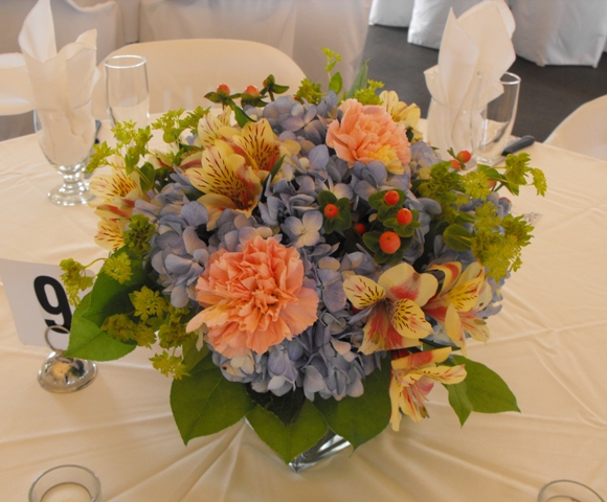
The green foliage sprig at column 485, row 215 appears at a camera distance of 23.6in.
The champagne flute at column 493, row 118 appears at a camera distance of 39.6in.
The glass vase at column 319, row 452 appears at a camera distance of 26.7in.
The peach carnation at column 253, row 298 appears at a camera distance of 22.3in.
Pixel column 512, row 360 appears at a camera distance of 31.3in.
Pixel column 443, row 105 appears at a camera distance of 40.1in.
